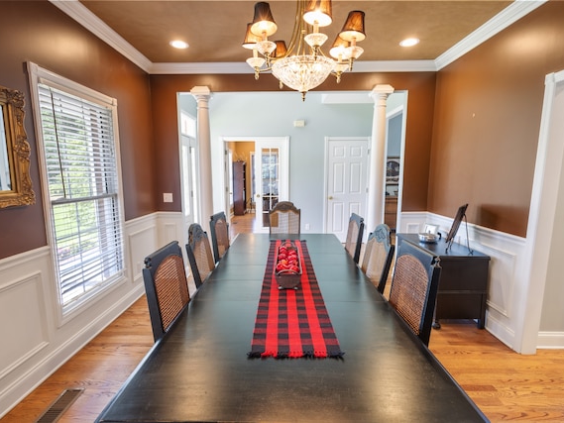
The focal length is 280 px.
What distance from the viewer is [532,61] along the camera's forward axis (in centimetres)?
207

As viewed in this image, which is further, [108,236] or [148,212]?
[148,212]

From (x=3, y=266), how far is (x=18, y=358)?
587mm

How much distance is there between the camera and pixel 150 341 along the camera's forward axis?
2.34 meters

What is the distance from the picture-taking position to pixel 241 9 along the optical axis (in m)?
2.17

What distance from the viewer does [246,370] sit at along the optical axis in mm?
971

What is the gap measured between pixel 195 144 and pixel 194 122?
55 centimetres

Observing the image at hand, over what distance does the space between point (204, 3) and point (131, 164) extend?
1.70 m

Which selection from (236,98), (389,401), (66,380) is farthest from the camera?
(236,98)

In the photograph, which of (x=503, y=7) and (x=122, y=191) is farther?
(x=122, y=191)

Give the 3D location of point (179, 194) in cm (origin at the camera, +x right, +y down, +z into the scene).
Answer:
(-129, -21, 355)

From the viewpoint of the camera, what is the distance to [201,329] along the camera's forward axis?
4.03 feet

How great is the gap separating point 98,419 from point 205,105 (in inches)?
131

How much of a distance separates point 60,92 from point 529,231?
11.7 feet

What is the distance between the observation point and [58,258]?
2.00 m

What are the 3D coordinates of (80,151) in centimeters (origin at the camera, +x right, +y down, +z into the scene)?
(-162, -49, 223)

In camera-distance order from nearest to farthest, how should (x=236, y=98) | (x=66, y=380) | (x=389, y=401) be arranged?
1. (x=389, y=401)
2. (x=66, y=380)
3. (x=236, y=98)

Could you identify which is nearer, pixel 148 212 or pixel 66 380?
pixel 66 380

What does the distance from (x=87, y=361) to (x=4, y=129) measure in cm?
167

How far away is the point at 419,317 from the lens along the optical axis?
4.37 ft

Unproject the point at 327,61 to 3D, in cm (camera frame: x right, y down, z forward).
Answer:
(28, -93, 175)

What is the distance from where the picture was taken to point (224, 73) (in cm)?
336

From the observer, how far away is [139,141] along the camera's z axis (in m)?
3.13
